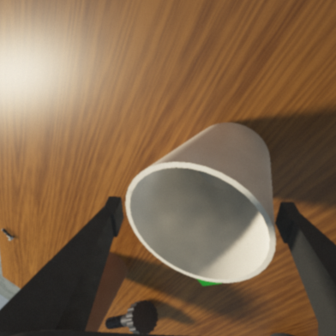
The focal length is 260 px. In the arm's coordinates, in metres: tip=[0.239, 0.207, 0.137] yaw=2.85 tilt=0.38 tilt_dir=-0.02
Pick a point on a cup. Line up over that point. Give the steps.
Cup: pixel (208, 206)
Spot straight below the gripper: (228, 155)
Offset right in the picture ≈ -0.006 m
Offset up in the picture ≈ -0.038 m
Picture right, in the arm's axes = (cos(yaw), sin(yaw)) = (cos(2.85), sin(2.85)) = (-0.958, 0.287)
Picture up, in the arm's axes = (-sin(yaw), cos(yaw)) = (-0.287, -0.958)
Move = offset right · picture right + offset up · picture up = -0.006 · (-0.958, 0.287) + (-0.038) · (-0.287, -0.958) = (0.017, 0.035) m
Goal = tip + move = (0.239, 0.207) + (0.017, 0.035) = (0.256, 0.242) m
Distance to move = √(0.017² + 0.035²) = 0.039 m
Lined up before moving (within 0.02 m)? 0.039 ≥ 0.02, so no
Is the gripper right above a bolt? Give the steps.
Bolt: pixel (136, 318)
Spot straight below the gripper: (228, 155)
Offset right in the picture ≈ -0.095 m
Offset up in the picture ≈ -0.283 m
Picture right, in the arm's axes = (cos(yaw), sin(yaw)) = (cos(2.85), sin(2.85)) = (-0.958, 0.287)
Picture up, in the arm's axes = (-sin(yaw), cos(yaw)) = (-0.287, -0.958)
Move = offset right · picture right + offset up · picture up = -0.095 · (-0.958, 0.287) + (-0.283) · (-0.287, -0.958) = (0.172, 0.244) m
Goal = tip + move = (0.239, 0.207) + (0.172, 0.244) = (0.411, 0.451) m
Distance to move = √(0.172² + 0.244²) = 0.299 m
Lined up (within 0.02 m)? 0.299 ≥ 0.02, so no
